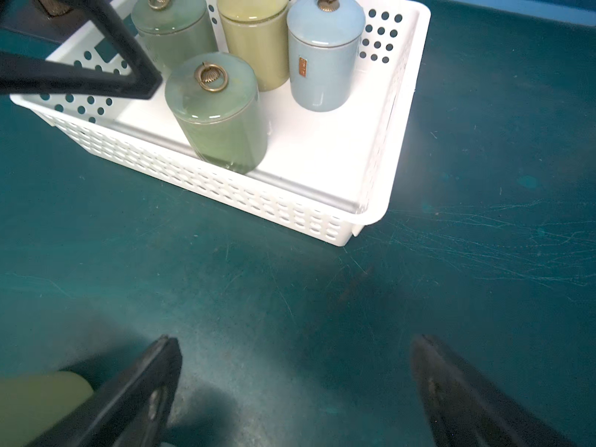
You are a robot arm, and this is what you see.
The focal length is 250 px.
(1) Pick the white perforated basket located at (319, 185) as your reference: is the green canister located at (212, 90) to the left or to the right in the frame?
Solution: left
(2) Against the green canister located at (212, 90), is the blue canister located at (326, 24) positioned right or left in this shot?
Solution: right
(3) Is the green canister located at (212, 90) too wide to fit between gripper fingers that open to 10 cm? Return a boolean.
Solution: False
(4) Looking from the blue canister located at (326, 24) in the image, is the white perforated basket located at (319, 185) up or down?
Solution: down
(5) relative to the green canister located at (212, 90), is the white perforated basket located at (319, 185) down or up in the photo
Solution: down
